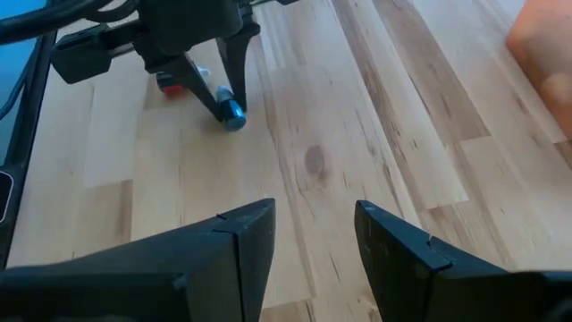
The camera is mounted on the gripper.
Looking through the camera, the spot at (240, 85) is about twenty-five centimetres away.
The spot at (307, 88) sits twenty-eight centimetres from the camera.
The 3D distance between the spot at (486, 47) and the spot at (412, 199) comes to nineteen centimetres.
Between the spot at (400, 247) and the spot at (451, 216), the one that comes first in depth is the spot at (400, 247).
